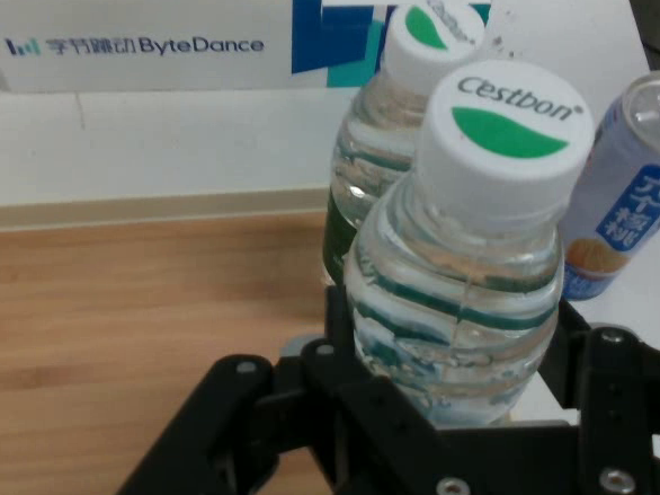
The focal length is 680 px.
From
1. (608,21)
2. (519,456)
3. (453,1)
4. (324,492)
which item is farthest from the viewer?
(608,21)

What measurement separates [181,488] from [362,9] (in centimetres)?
34.5

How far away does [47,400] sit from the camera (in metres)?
0.334

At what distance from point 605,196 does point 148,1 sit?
26.4cm

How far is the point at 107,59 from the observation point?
41.7cm

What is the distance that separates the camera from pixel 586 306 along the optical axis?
38.6 cm

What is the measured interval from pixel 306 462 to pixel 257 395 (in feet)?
0.663

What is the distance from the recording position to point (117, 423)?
1.085 feet

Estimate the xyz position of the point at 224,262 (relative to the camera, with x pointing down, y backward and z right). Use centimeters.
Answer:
(0.8, -37.9, -5.9)

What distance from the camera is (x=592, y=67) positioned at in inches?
18.95

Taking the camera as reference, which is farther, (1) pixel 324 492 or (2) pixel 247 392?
(1) pixel 324 492

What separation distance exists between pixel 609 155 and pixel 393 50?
0.128 meters

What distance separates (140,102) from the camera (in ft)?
1.443

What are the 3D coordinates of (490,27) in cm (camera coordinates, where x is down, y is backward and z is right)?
(-16.0, -49.7, 11.6)

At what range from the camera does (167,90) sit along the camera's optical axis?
44.5 centimetres

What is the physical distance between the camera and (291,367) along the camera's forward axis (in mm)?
152

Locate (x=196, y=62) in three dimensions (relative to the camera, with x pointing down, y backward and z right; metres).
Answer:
(-0.116, -0.425, -0.083)

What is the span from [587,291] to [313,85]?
0.214m

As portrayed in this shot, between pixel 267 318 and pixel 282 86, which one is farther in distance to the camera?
pixel 282 86

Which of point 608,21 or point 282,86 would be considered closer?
point 282,86

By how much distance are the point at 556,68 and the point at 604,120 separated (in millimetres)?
190

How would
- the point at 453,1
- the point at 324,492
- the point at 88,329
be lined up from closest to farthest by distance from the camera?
the point at 453,1, the point at 324,492, the point at 88,329

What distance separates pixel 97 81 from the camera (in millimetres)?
433
